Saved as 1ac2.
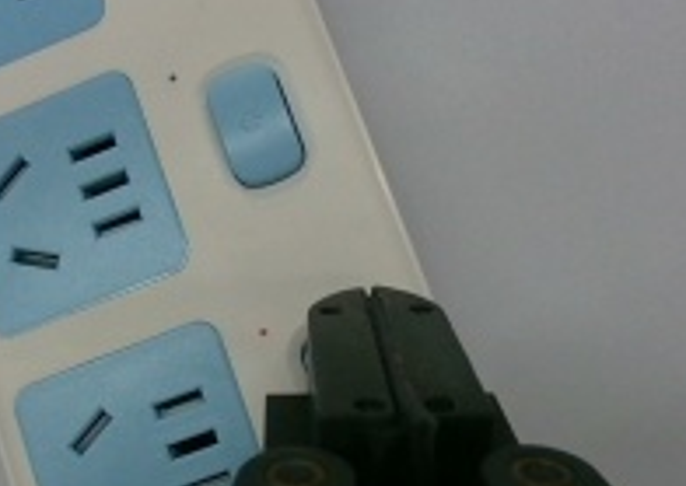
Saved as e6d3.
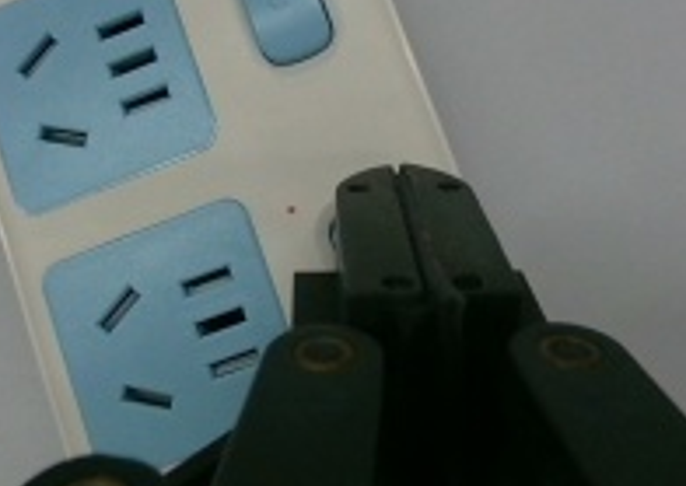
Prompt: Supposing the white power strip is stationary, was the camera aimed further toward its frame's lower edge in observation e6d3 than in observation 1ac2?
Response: yes

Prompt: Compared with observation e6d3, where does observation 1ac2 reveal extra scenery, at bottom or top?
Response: top

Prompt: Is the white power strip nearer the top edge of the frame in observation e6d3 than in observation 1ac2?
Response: yes

